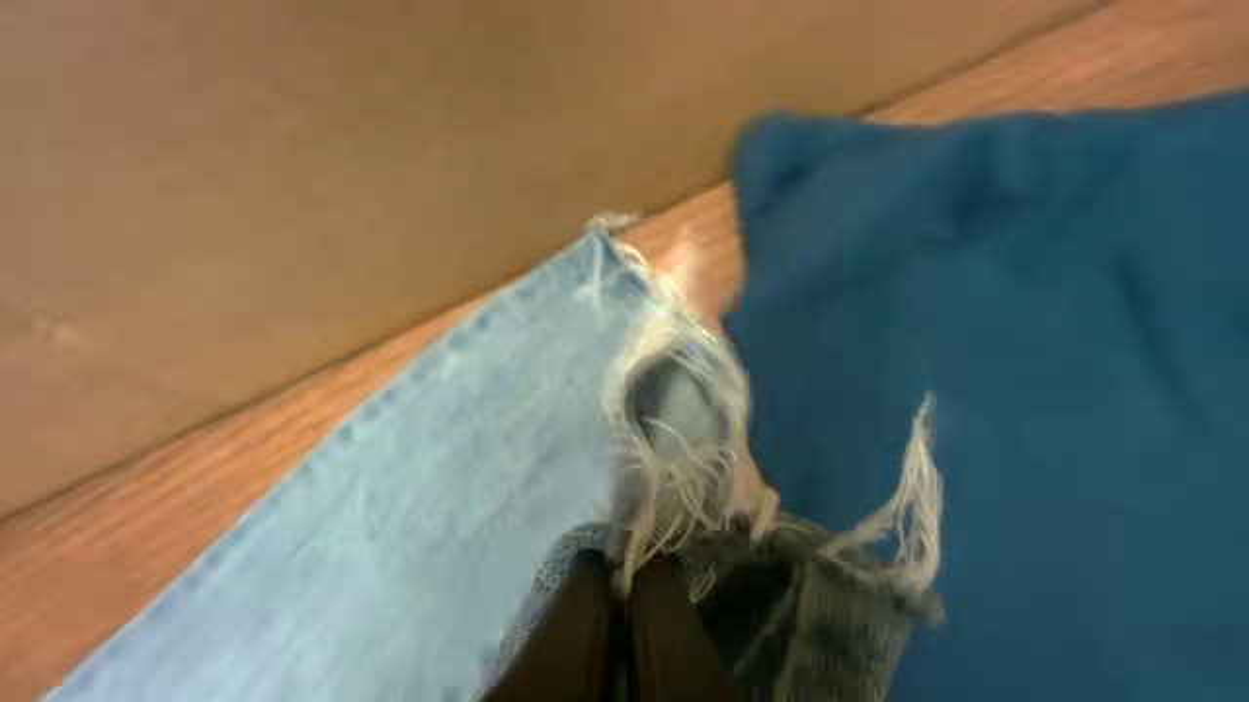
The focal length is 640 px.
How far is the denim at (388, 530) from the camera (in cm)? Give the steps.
Physical span ~ 13.4 cm
Endpoints: (314, 451), (498, 648)
Apparent span = sqrt((498 - 314)**2 + (648 - 451)**2) = 270 px
Depth = focal length * physical span / apparent span = 640 * 13.4 / 270 = 31.8 cm
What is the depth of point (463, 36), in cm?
20.1
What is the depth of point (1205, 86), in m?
0.319
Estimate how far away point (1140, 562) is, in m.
0.249
